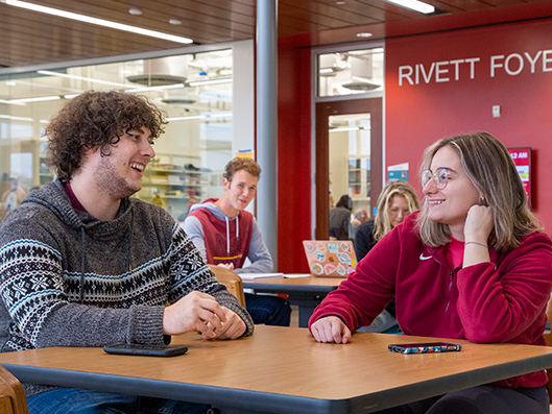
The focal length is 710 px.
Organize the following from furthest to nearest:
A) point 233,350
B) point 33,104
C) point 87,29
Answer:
point 33,104 → point 87,29 → point 233,350

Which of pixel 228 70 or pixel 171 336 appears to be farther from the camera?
pixel 228 70

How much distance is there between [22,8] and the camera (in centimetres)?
685

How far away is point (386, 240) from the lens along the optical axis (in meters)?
2.23

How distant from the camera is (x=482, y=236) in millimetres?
1993

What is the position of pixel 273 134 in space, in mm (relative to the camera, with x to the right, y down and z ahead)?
(-18, -633, 6137)

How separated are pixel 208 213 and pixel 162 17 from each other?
3164mm

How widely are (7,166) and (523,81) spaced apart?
689 cm

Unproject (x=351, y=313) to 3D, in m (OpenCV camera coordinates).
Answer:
(0.22, 0.32, 2.10)

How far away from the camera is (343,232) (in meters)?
8.82

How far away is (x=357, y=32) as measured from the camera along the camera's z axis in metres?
8.02

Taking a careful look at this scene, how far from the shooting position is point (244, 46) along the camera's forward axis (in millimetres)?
8222

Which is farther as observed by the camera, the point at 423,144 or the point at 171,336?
the point at 423,144

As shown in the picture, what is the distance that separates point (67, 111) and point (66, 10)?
525 centimetres

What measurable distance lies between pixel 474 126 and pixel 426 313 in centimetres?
605

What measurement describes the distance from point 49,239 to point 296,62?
7366 mm

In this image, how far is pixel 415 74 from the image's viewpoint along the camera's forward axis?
8152 mm

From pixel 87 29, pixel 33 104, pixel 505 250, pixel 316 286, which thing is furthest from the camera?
pixel 33 104

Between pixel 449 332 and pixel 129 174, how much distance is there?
1.04 meters

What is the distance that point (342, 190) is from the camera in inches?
346

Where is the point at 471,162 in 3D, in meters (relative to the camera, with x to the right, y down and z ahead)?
(0.58, -0.13, 2.11)

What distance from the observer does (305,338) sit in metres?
1.92

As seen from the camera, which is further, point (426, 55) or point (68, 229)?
point (426, 55)
